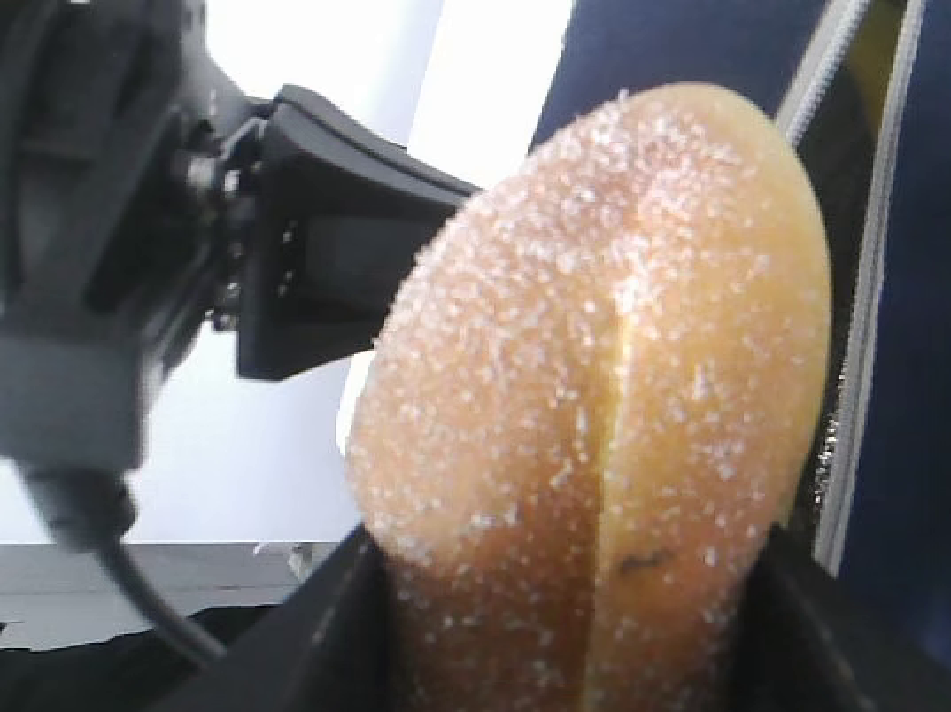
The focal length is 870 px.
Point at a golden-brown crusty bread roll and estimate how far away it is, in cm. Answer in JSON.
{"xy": [588, 406], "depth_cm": 9.4}
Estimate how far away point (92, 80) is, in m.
0.176
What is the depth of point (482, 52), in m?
0.679
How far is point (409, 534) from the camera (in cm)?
10.0
